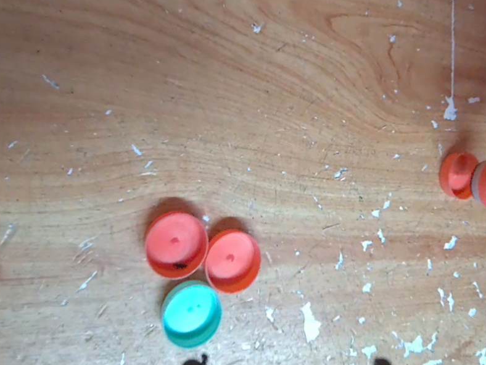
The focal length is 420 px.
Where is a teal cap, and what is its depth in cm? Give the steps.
Pixel: (191, 312)
Edge pixels: (161, 314), (222, 314)
Apparent size = 222 - 161 = 61 px
Actual size ≈ 2.7 cm
Distance from the camera = focal length * actual size / apparent size = 420 * 2.7 / 61 = 18.6 cm
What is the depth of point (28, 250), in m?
0.160
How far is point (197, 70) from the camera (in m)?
0.184
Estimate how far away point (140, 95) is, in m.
0.174
